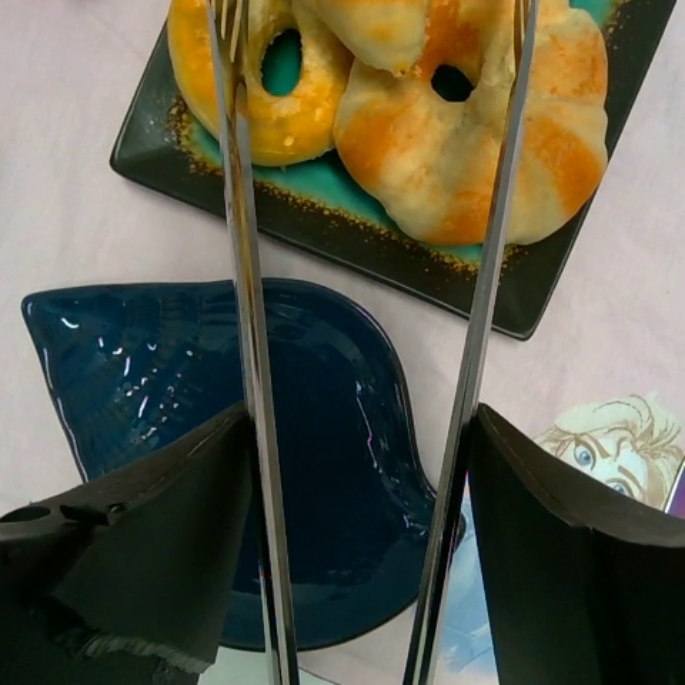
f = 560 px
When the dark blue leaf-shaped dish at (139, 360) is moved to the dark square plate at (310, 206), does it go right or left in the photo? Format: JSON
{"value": "right"}
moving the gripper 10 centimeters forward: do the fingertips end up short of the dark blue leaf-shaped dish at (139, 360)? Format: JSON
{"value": false}
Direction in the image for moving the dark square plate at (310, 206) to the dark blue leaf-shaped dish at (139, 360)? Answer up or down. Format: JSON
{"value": "down"}
